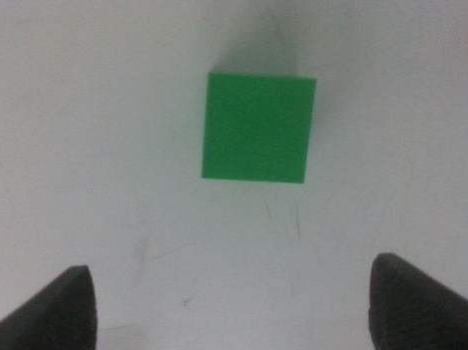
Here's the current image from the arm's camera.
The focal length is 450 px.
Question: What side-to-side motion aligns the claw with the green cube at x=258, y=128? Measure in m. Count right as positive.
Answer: 0.013

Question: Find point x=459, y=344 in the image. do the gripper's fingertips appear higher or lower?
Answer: higher

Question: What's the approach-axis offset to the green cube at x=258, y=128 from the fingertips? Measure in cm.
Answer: 10.0

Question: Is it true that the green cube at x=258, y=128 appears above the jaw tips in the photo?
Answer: yes

